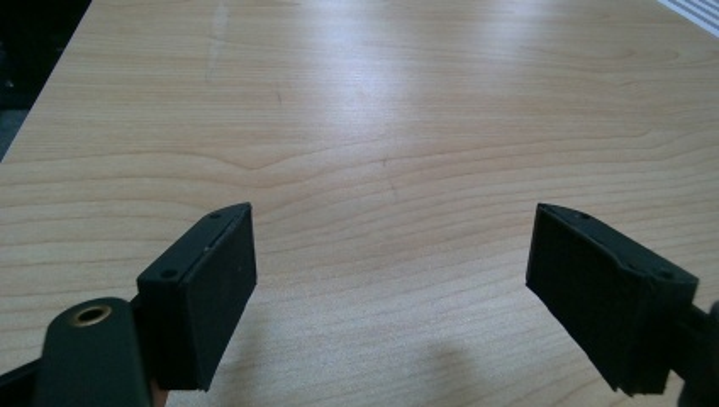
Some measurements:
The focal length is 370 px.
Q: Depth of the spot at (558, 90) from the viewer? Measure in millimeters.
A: approximately 228 millimeters
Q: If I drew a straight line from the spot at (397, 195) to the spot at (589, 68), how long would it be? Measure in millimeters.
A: approximately 195 millimeters
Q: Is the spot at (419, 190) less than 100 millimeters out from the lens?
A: no
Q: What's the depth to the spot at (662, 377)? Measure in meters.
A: approximately 0.066 meters
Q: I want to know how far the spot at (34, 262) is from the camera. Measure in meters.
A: approximately 0.117 meters
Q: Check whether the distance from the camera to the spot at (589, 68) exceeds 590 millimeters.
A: no
